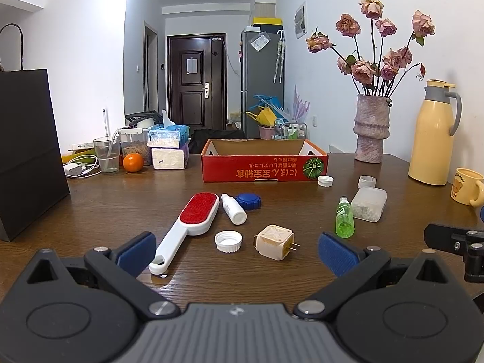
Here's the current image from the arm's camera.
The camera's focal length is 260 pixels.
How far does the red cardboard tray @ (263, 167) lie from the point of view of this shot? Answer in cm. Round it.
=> 64 cm from the camera.
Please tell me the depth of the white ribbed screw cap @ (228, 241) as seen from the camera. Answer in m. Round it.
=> That's 0.38 m.
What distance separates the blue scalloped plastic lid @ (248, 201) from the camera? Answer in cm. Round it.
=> That's 51 cm.
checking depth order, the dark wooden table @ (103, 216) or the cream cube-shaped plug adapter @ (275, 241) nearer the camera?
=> The cream cube-shaped plug adapter.
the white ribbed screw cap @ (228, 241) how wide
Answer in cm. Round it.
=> Close to 4 cm.
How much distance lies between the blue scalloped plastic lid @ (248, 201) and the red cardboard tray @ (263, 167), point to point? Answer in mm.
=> Somewhere around 159 mm.
